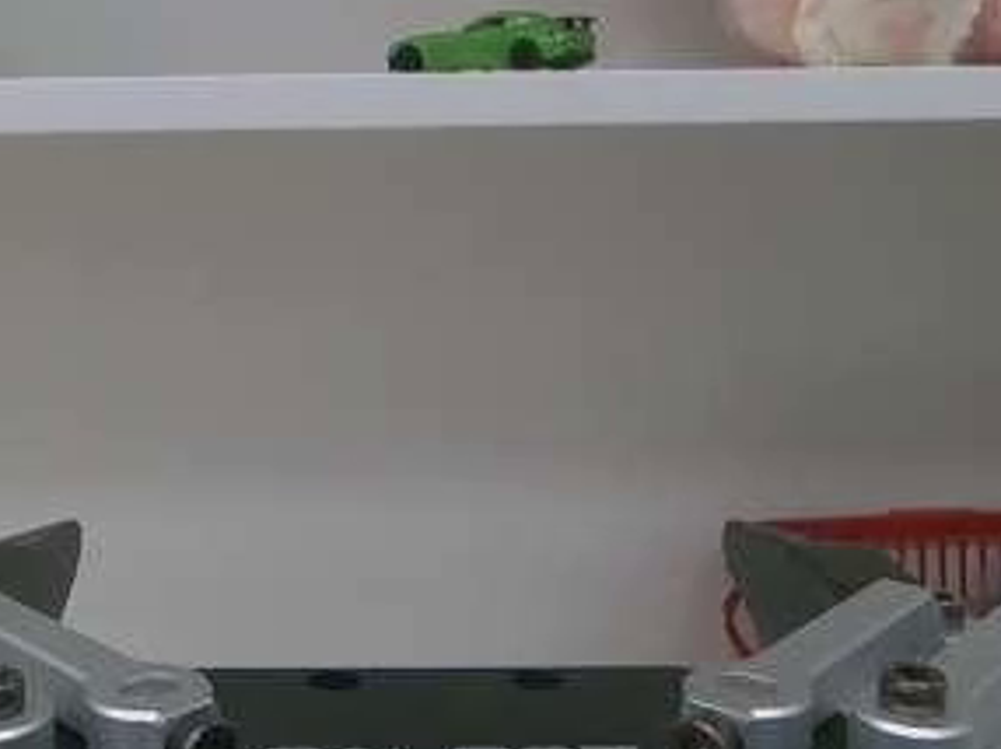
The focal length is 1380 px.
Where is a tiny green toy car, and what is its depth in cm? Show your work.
Location: (519, 36)
Edges: (396, 44), (592, 38)
Apparent size = √((592 − 396)² + (44 − 38)²) = 196 px
Physical size ≈ 7.6 cm
Depth = focal length × physical size ÷ apparent size = 1380 × 7.6 ÷ 196 = 53.5 cm
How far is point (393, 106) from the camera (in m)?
0.46
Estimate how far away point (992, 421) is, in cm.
72.6
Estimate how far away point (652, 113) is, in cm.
46.4
